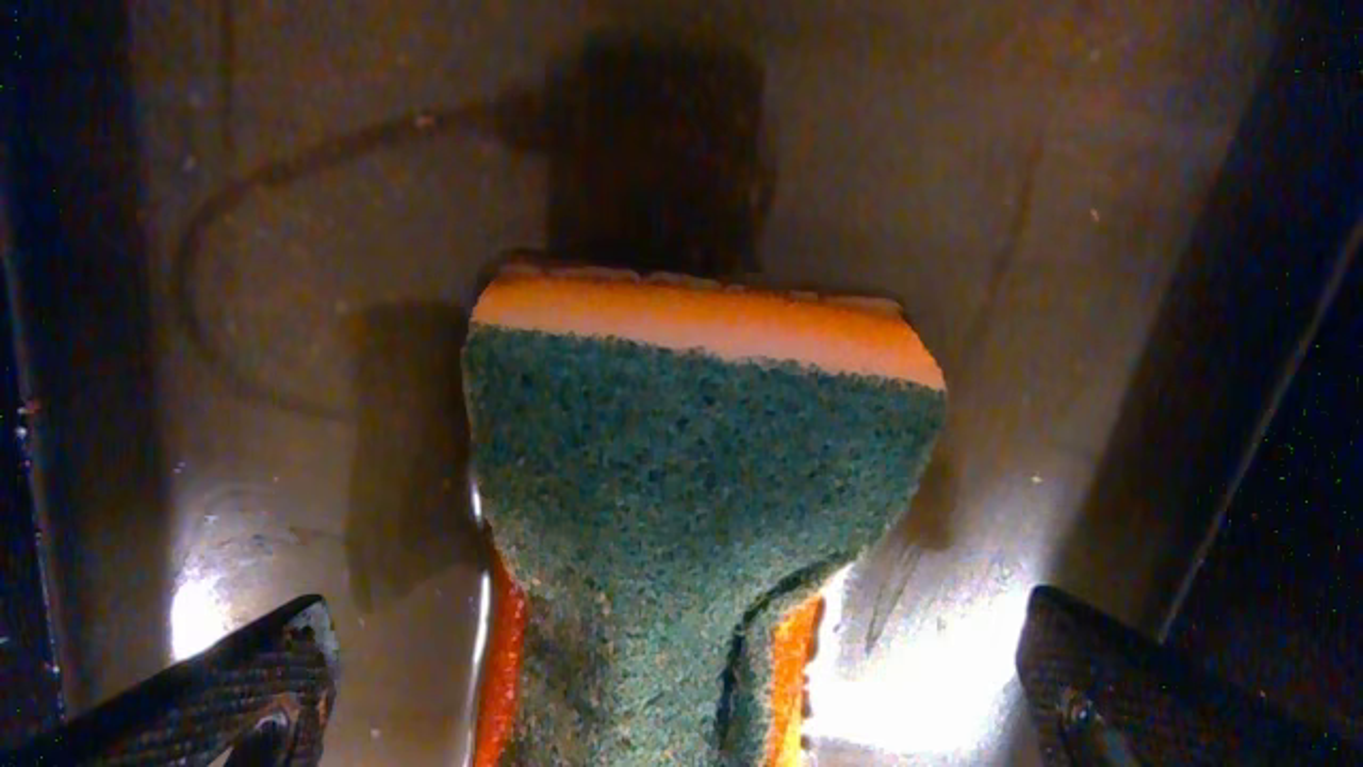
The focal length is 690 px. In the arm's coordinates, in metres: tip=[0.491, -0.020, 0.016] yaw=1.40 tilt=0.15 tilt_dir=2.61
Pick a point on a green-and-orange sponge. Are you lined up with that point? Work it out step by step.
Green-and-orange sponge: pixel (703, 491)
Spot straight below the gripper: (677, 630)
Gap right in the image ≈ 0.002 m
Gap up in the image ≈ 0.026 m
Image right, in the arm's axes = (cos(yaw), sin(yaw)) = (cos(1.40), sin(1.40)) = (0.170, 0.985)
Image up, in the arm's axes = (-sin(yaw), cos(yaw)) = (-0.985, 0.170)
Move = gap right · image right + gap up · image up = 0.002 · (0.170, 0.985) + 0.026 · (-0.985, 0.170) = (-0.025, 0.006) m
Target = tip + move = (0.491, -0.020) + (-0.025, 0.006) = (0.466, -0.014) m
Distance to move = √((-0.025)² + 0.006²) = 0.026 m
Lined up (within 0.02 m)? 0.026 ≥ 0.02, so no
